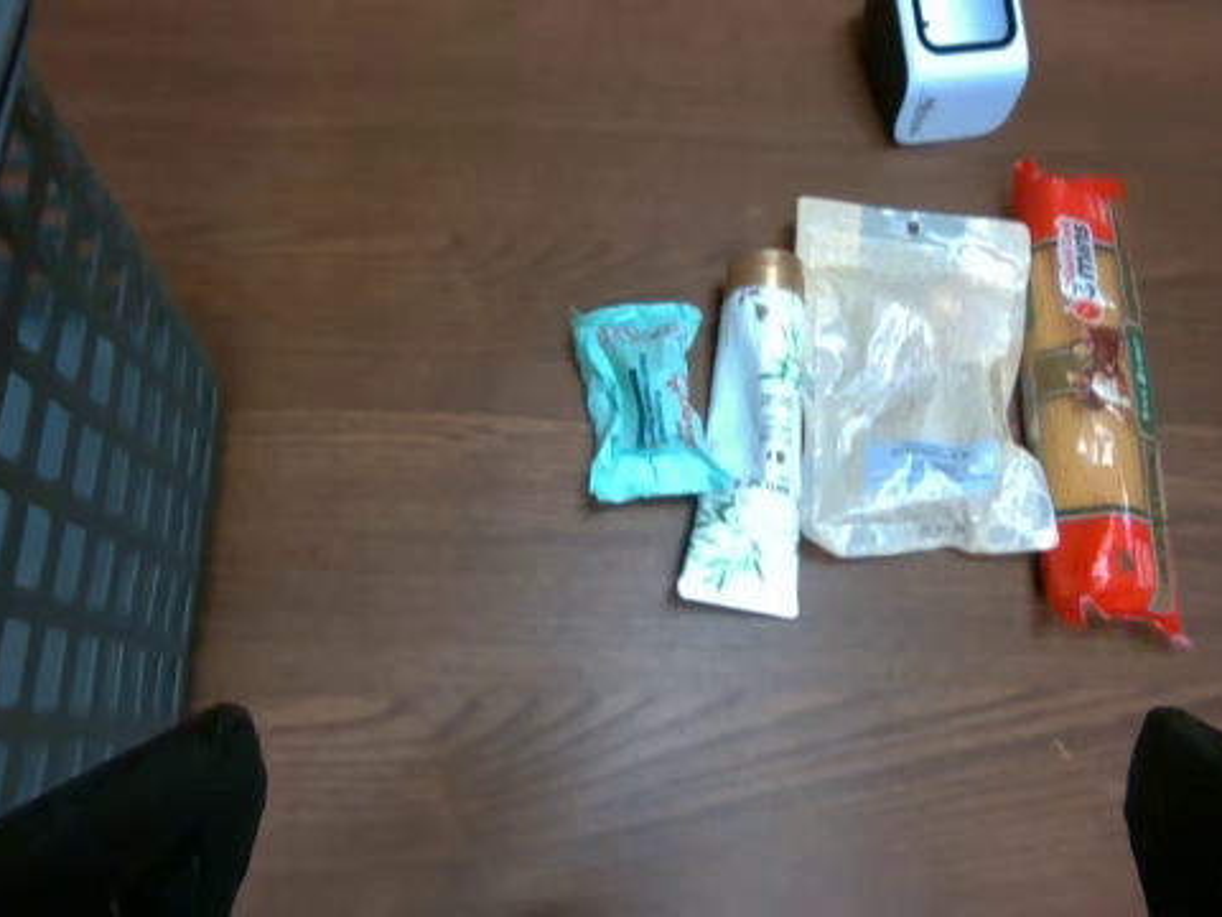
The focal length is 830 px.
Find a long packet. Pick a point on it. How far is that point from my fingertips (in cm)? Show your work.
Where the fingertips would meet: at (676, 753), depth: about 9.5 cm
Long packet: at (1090, 398), depth: about 49.5 cm
Forward = object depth - fingertip depth = 49.5 - 9.5 = 40.0 cm
Right of the fingertips: about 24.5 cm
Down from the fingertips: about -7.1 cm
Total distance = sqrt(forward^2 + right^2 + down^2) = sqrt(40.0^2 + 24.5^2 + (-7.1)^2) = 47.4 cm
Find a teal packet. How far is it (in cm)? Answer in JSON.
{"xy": [632, 340], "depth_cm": 48.4}
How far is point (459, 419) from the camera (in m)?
0.49
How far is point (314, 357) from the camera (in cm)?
49.0
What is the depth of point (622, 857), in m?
0.43
